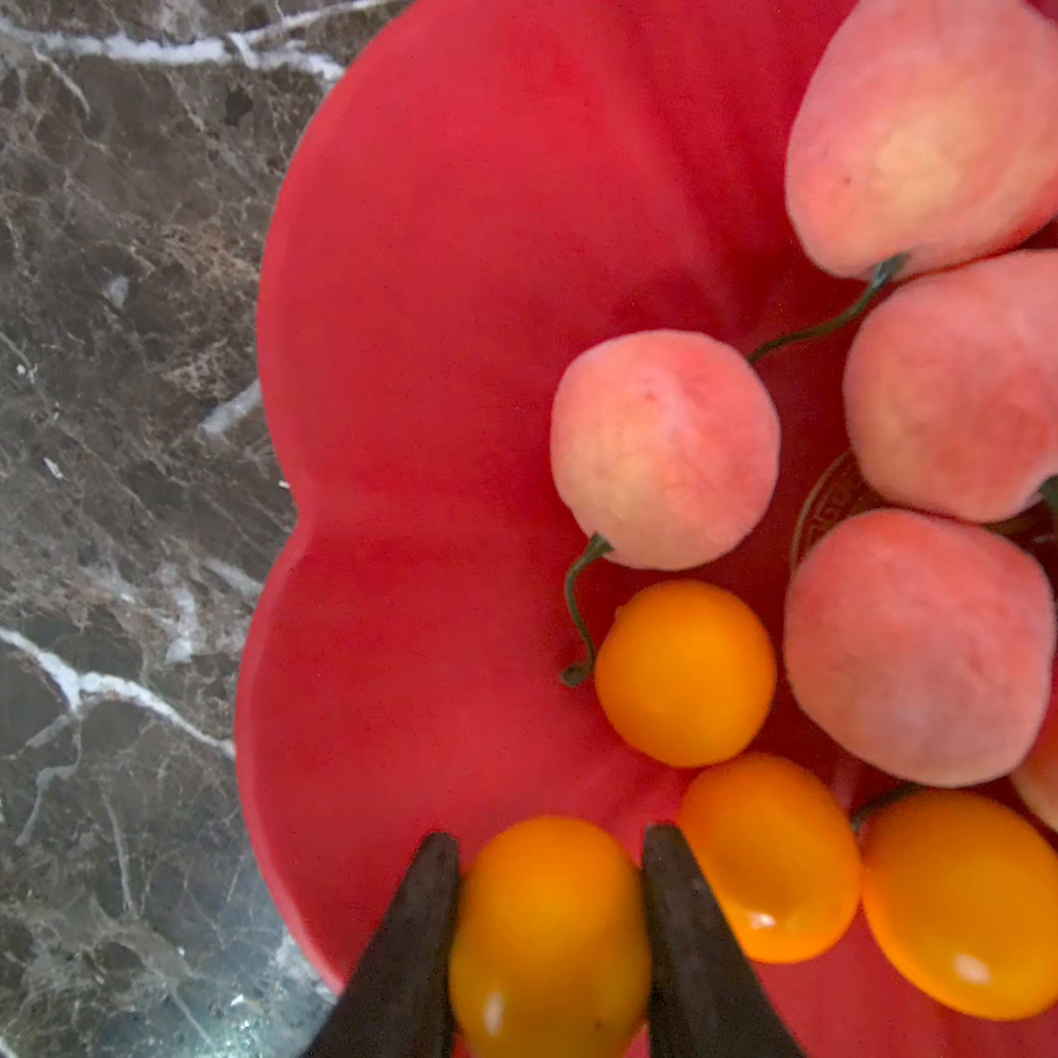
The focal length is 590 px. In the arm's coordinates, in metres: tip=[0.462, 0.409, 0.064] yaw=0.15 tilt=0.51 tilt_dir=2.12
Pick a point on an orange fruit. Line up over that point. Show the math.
Orange fruit: at (551, 935)
Spot straight below the gripper: (554, 864)
Offset right in the image ≈ 0.003 m
Offset up in the image ≈ 0.000 m
Image right, in the arm's axes = (cos(yaw), sin(yaw)) = (cos(0.15), sin(0.15)) = (0.989, 0.149)
Image up, in the arm's axes = (-sin(yaw), cos(yaw)) = (-0.149, 0.989)
Move = offset right * image right + offset up * image up = 0.003 * (0.989, 0.149) + 0.000 * (-0.149, 0.989) = (0.003, 0.000) m
Target = tip + move = (0.462, 0.409) + (0.003, 0.000) = (0.465, 0.409) m
Distance to move = sqrt(0.003^2 + 0.000^2) = 0.003 m
Lined up before moving (within 0.02 m)? 0.003 < 0.02, so yes
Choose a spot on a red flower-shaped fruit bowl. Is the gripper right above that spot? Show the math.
Red flower-shaped fruit bowl: at (438, 275)
Spot straight below the gripper: (554, 864)
Offset right in the image ≈ -0.023 m
Offset up in the image ≈ 0.091 m
Image right, in the arm's axes = (cos(yaw), sin(yaw)) = (cos(0.15), sin(0.15)) = (0.989, 0.149)
Image up, in the arm's axes = (-sin(yaw), cos(yaw)) = (-0.149, 0.989)
Move = offset right * image right + offset up * image up = -0.023 * (0.989, 0.149) + 0.091 * (-0.149, 0.989) = (-0.036, 0.087) m
Target = tip + move = (0.462, 0.409) + (-0.036, 0.087) = (0.426, 0.496) m
Distance to move = sqrt((-0.036)^2 + 0.087^2) = 0.094 m
Lined up (within 0.02 m)? 0.094 >= 0.02, so no
